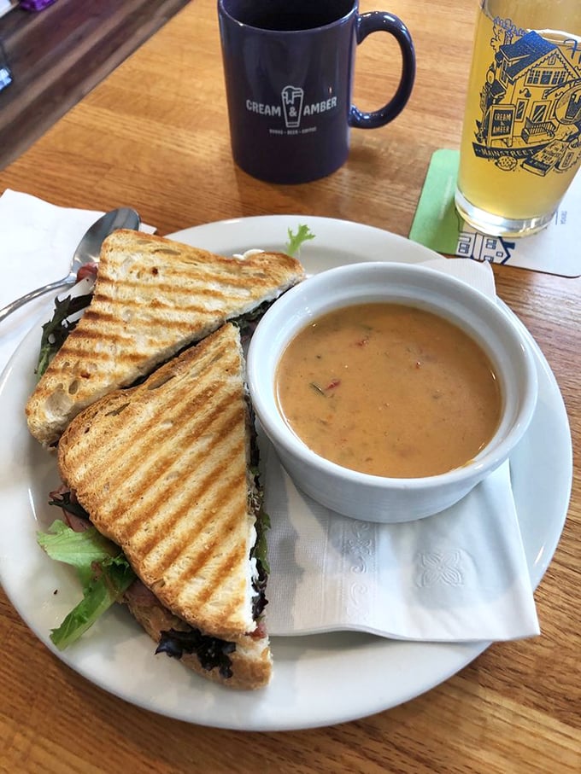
**Question:** If I'm looking through this camera, how far away is the white ceramic soup cup?
[A] 18 inches
[B] 34 inches
[C] 66 inches
**Answer:** [A] 18 inches

**Question:** Depth to the toasted sandwich at <183, 505>, please.
[A] 11 inches
[B] 7 inches
[C] 26 inches
[D] 17 inches
**Answer:** [D] 17 inches

**Question:** distance camera the white napkin under plate at <399, 558>
[A] 16 inches
[B] 65 inches
[C] 41 inches
[D] 26 inches
**Answer:** [A] 16 inches

**Question:** Check whether the distance from the camera to point <16, 405> is below 12 inches.
[A] No
[B] Yes
**Answer:** [A] No

**Question:** What's the straight distance from the white napkin under plate at <399, 558> over to the white ceramic soup cup at <411, 293>?
[A] 5 inches
[B] 10 inches
[C] 47 inches
[D] 22 inches
**Answer:** [A] 5 inches

